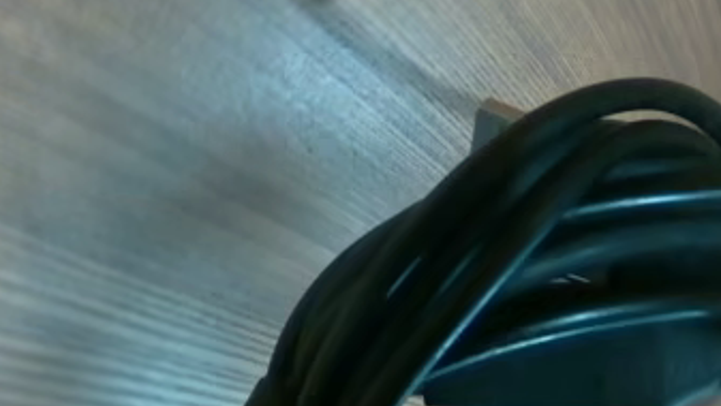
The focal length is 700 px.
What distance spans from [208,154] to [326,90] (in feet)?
0.173

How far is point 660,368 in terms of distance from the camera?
0.334 ft

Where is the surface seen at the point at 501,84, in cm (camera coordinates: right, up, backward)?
(6.6, 5.6, -32.8)

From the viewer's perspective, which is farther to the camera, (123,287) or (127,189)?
(123,287)

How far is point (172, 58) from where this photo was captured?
0.228 meters

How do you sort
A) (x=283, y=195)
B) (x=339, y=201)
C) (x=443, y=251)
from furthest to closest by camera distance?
(x=339, y=201) > (x=283, y=195) > (x=443, y=251)

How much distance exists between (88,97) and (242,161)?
68 millimetres

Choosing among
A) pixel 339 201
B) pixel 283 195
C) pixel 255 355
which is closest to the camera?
pixel 283 195

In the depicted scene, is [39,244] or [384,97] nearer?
[39,244]

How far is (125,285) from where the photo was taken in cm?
27.2

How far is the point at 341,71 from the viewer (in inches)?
10.67

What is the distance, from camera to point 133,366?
29.9cm

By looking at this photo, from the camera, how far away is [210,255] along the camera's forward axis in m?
0.287

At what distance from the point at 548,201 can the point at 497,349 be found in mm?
22

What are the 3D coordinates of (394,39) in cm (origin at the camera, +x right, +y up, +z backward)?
(1.3, 6.6, -27.7)

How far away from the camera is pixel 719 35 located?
410mm

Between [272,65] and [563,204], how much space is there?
17.9 centimetres

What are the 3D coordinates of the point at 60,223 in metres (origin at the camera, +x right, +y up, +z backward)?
(-0.106, -0.007, -0.240)

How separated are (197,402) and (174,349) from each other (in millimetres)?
44

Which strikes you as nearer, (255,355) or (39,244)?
(39,244)

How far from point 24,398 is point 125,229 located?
0.086 m

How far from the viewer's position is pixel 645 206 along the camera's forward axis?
9.5cm

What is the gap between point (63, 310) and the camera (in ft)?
0.862
